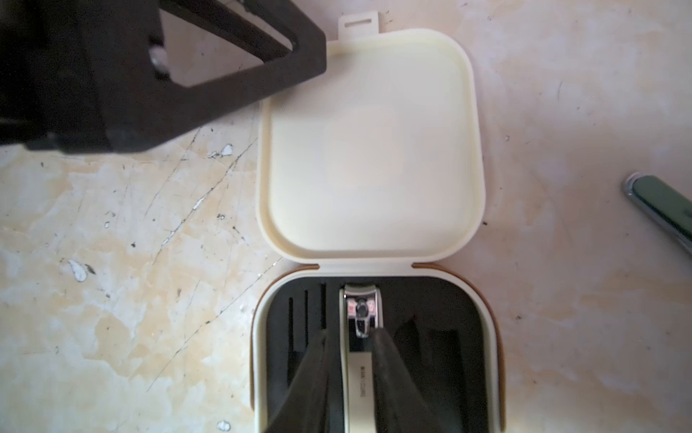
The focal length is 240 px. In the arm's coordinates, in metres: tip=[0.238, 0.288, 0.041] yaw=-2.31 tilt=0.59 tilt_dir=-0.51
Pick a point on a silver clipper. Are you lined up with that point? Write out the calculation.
Silver clipper: at (361, 309)
Where the gripper would land: (354, 332)
Error right in the image ≈ 0.003 m
Error up in the image ≈ 0.010 m
Image right, in the arm's axes = (cos(yaw), sin(yaw)) = (cos(-2.31), sin(-2.31)) = (-0.674, -0.739)
Image up, in the arm's axes = (-sin(yaw), cos(yaw)) = (0.739, -0.674)
Move = error right × image right + error up × image up = 0.003 × (-0.674, -0.739) + 0.010 × (0.739, -0.674) = (0.005, -0.009) m
New position = tip + move = (0.238, 0.288) + (0.005, -0.009) = (0.243, 0.279) m
Length of the move = √(0.005² + (-0.009)²) = 0.010 m
Lined up (within 0.02 m)? 0.010 < 0.02, so yes
